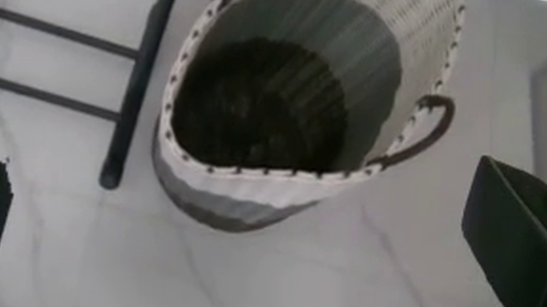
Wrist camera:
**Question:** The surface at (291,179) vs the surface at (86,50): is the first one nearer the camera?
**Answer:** yes

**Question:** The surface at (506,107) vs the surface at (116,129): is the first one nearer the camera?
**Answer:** no

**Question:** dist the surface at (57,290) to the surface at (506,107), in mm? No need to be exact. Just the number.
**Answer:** 1067

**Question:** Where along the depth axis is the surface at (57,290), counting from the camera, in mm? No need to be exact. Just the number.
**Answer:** 1003

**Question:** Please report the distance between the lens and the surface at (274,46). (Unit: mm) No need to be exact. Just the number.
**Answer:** 1136

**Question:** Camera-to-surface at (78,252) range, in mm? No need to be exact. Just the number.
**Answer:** 1036

